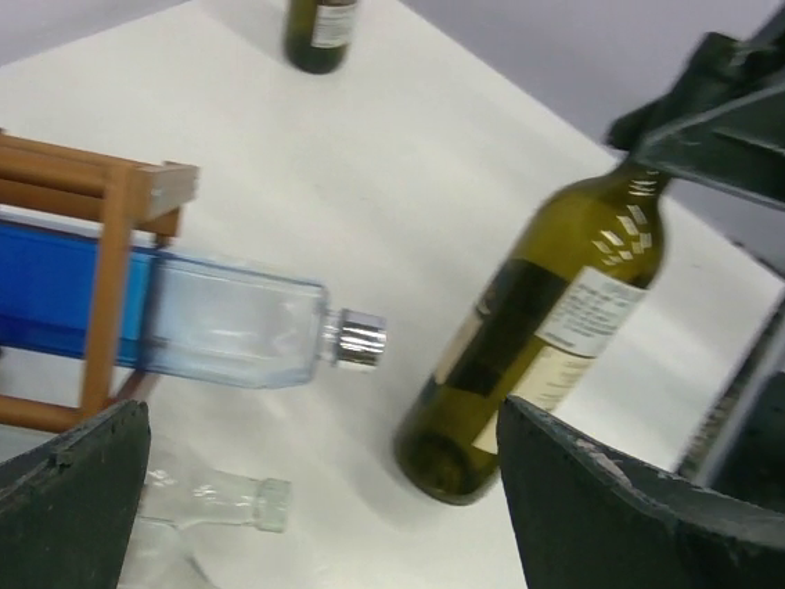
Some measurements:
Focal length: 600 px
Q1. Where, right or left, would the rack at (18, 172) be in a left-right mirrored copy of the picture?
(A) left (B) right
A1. (B) right

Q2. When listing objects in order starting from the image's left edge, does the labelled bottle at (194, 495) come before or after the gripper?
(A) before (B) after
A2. (A) before

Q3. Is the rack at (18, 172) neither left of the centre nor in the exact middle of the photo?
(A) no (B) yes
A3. (A) no

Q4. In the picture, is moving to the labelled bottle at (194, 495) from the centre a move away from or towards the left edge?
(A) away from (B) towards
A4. (B) towards

